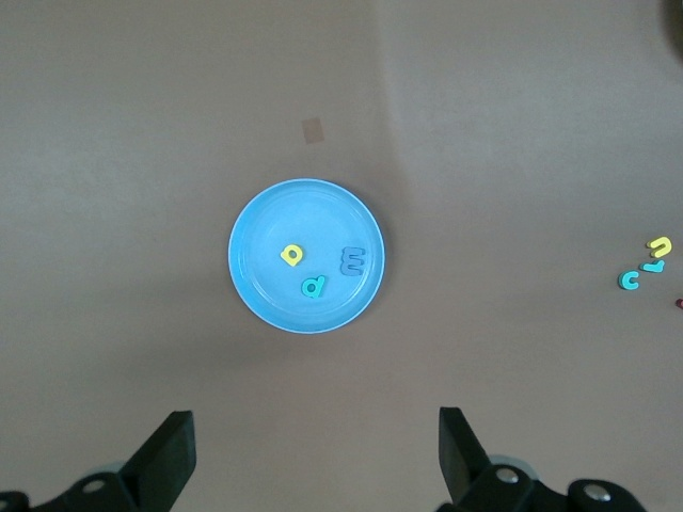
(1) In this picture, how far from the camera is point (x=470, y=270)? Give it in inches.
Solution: 21.5 inches.
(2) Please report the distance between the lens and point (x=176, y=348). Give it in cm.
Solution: 56.8 centimeters.
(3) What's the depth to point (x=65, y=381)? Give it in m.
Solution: 0.578 meters.
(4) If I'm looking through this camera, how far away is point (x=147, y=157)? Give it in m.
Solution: 0.527 meters.
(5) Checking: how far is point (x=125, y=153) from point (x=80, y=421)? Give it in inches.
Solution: 15.3 inches.
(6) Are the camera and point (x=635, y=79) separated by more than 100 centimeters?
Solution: No.
